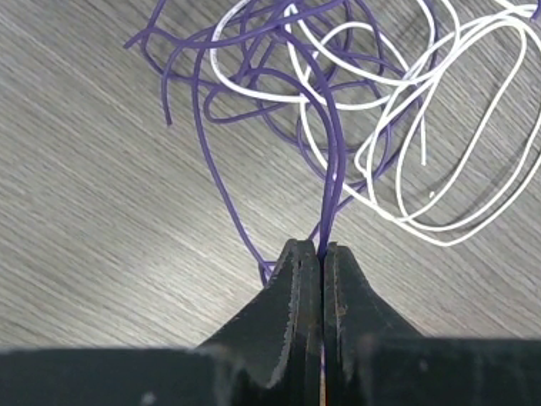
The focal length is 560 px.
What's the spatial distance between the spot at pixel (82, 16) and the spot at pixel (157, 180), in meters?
0.068 m

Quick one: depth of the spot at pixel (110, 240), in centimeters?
23.8 cm

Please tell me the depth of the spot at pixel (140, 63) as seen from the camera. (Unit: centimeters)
21.9 cm

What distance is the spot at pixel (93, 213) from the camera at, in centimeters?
23.3 cm

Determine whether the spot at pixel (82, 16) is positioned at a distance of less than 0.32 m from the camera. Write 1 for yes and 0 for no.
1

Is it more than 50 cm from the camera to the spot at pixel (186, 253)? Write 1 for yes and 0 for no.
0

